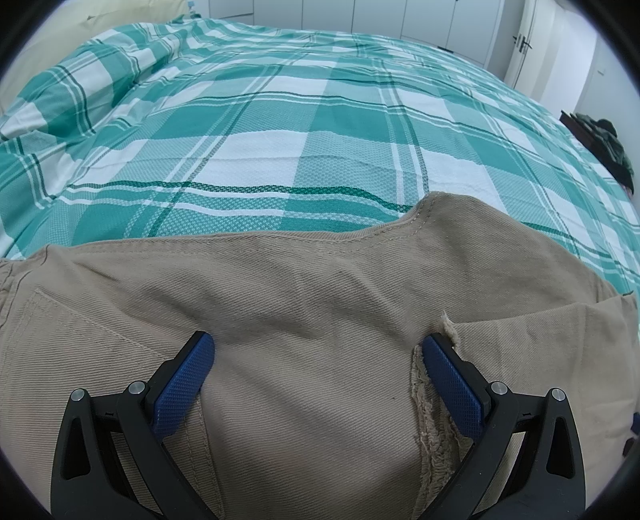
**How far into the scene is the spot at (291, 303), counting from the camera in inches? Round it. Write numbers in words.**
four inches

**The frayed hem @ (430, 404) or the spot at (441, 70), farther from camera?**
the spot at (441, 70)

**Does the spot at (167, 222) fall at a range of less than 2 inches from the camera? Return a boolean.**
false

